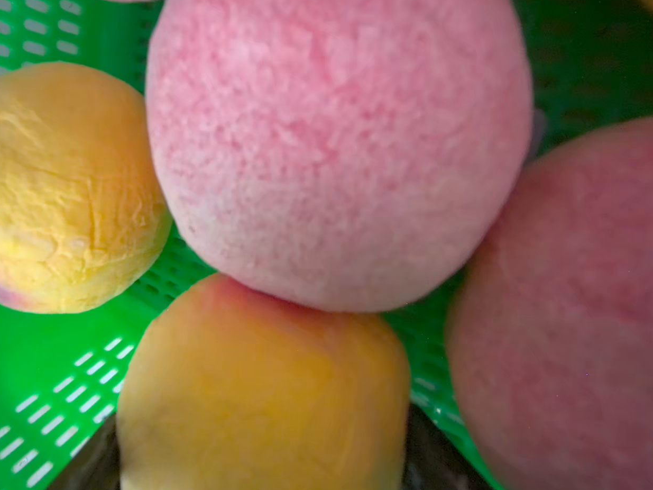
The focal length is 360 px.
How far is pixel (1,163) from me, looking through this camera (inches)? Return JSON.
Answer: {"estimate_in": 2.9}
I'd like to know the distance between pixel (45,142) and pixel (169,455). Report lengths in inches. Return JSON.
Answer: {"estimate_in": 3.0}
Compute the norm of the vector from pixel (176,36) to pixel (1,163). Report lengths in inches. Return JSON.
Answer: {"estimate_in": 2.3}
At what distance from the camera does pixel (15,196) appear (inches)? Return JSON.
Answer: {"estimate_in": 3.0}
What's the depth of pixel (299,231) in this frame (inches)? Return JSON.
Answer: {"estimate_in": 2.5}
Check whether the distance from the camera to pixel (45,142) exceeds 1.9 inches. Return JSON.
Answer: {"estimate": true}
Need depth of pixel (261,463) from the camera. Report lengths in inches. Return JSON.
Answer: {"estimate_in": 2.5}
